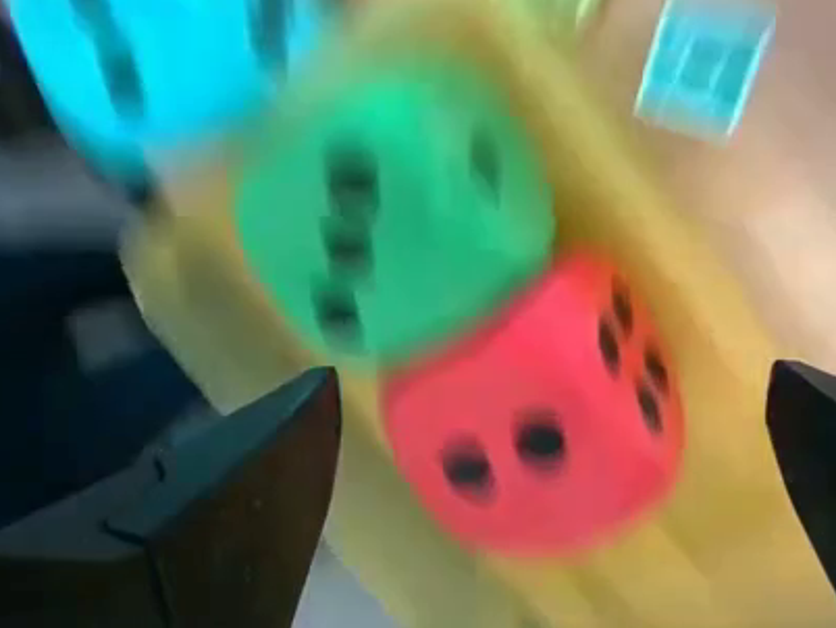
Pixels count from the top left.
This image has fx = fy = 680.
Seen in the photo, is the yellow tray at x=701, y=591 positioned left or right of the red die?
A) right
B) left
A)
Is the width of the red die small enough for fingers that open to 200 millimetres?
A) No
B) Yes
B)
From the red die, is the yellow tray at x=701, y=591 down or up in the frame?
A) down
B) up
A)
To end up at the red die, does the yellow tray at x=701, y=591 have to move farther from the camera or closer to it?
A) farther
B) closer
B)
